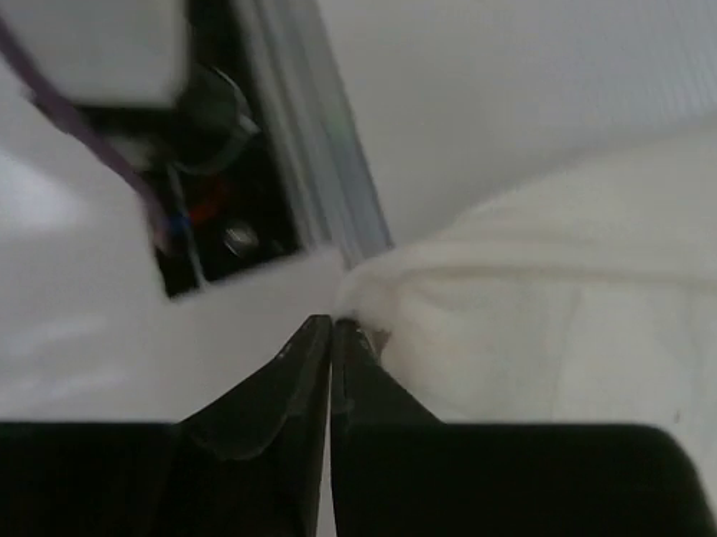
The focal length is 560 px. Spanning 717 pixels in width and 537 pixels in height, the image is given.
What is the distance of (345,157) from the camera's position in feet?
1.10

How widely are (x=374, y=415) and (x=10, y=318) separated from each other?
1.407ft

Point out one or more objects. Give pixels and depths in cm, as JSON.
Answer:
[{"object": "white t-shirt", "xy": [585, 292], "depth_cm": 26.6}]

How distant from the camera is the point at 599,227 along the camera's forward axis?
268 millimetres

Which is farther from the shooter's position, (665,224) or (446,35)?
(446,35)

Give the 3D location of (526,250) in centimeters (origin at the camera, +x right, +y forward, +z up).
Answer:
(8.0, 26.8, 0.9)

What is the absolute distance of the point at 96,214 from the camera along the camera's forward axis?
396 millimetres

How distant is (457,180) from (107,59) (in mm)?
183

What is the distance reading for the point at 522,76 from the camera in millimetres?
303

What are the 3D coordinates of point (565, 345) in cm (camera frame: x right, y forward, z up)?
(9.9, 26.9, -3.7)

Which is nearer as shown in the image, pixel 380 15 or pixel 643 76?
pixel 643 76

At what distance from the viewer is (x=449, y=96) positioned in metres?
0.32

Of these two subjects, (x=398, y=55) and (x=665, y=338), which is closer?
(x=665, y=338)

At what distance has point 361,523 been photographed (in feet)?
0.10

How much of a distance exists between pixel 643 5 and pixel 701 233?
0.396 ft

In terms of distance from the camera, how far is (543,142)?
299 mm

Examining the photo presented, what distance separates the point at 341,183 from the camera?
0.34 meters

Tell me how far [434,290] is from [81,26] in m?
0.19
